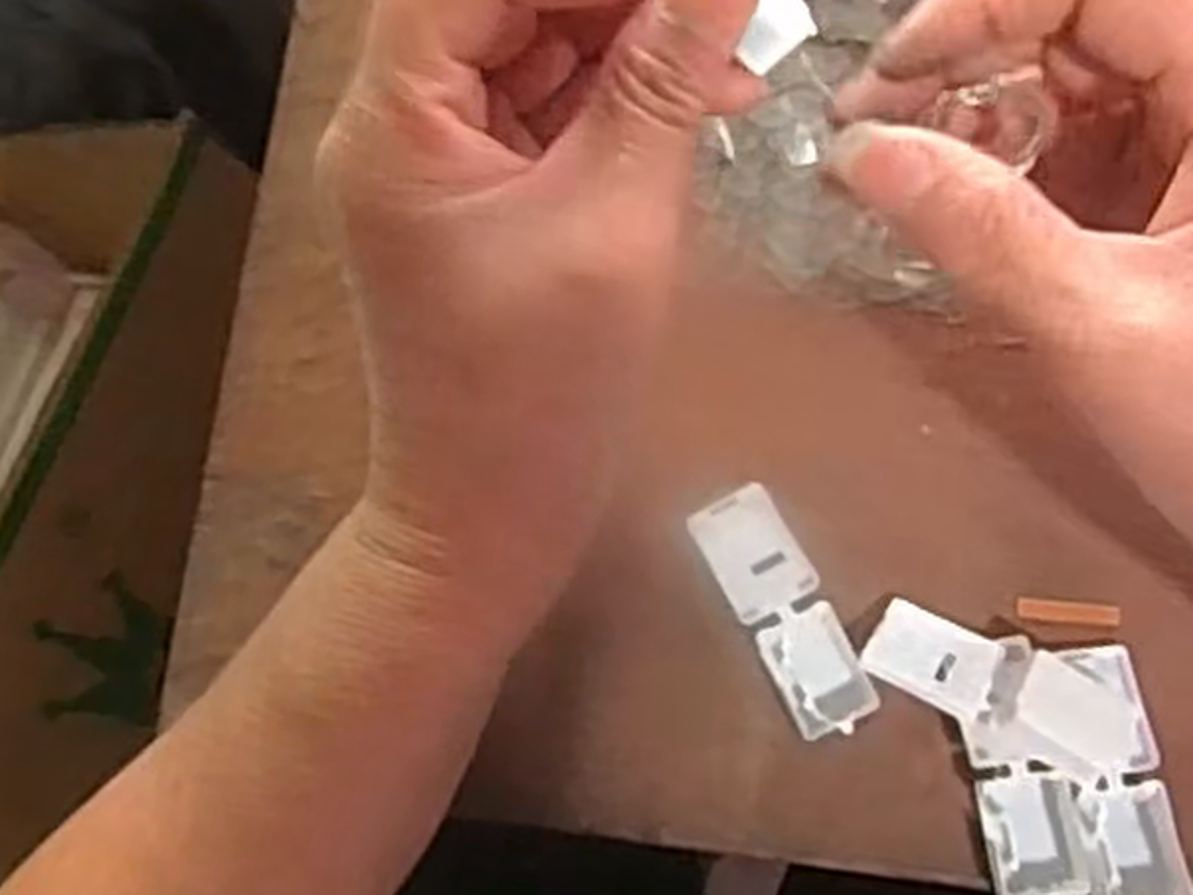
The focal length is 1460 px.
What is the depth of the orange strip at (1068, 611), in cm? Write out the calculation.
Edges: (1014, 608), (1121, 619)
Actual size: about 2.4 cm
Size in pixels = sqrt((1121 - 1014)^2 + (619 - 608)^2) = 108 px
Depth = focal length * actual size / size in pixels = 1460 * 2.4 / 108 = 32.4 cm
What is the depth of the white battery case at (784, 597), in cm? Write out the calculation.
Edges: (719, 496), (852, 732)
Actual size: about 5.9 cm
Size in pixels = sqrt((852 - 719)^2 + (732 - 496)^2) = 271 px
Depth = focal length * actual size / size in pixels = 1460 * 5.9 / 271 = 31.8 cm
